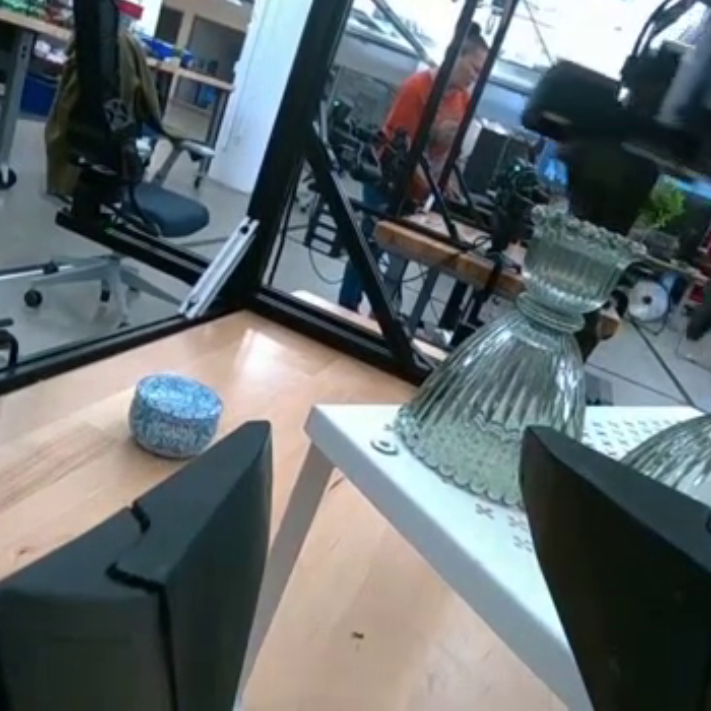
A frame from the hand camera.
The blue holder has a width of 57 millimeters.
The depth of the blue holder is 443 millimeters.
